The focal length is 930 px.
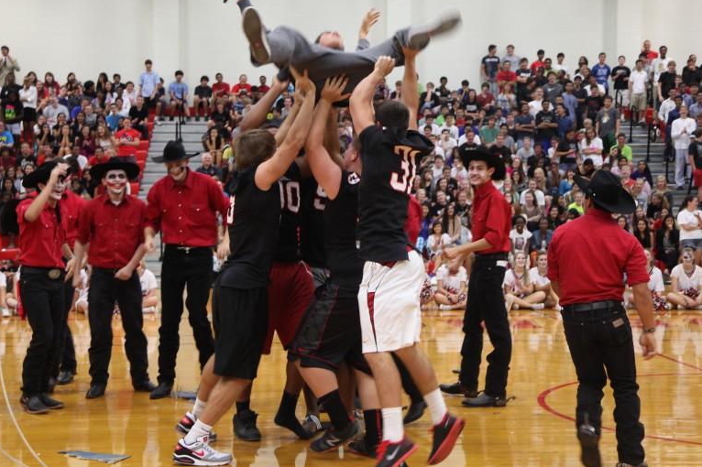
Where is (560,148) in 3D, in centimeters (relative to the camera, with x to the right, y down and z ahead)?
(459, -186, 2049)

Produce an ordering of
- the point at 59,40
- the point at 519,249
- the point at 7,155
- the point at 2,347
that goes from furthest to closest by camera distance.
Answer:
the point at 59,40 > the point at 7,155 > the point at 519,249 > the point at 2,347

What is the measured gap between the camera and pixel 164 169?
21272mm

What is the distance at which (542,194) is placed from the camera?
58.5 ft

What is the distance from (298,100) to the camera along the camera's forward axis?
6.02 m

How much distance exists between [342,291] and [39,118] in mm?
17586

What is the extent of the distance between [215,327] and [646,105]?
1953 centimetres

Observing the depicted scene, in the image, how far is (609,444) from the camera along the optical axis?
6.29 m

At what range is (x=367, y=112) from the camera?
18.6ft

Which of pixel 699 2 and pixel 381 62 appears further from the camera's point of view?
pixel 699 2

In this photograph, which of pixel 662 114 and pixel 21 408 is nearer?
pixel 21 408

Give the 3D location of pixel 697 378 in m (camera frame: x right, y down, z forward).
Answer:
(3.21, 1.34, 8.69)

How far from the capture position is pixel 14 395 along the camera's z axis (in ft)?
26.4

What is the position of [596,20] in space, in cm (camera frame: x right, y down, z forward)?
(690, -600, 2630)

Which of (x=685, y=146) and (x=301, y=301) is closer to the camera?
(x=301, y=301)

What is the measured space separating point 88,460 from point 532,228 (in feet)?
40.3

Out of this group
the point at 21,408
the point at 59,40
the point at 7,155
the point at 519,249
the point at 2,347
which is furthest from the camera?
the point at 59,40

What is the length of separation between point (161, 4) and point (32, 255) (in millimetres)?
18956

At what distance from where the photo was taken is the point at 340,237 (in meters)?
6.02

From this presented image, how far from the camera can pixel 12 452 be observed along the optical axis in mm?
6152

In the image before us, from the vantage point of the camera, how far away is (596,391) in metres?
5.67

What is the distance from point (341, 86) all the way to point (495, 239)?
81.7 inches

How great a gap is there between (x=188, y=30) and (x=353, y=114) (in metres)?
21.0
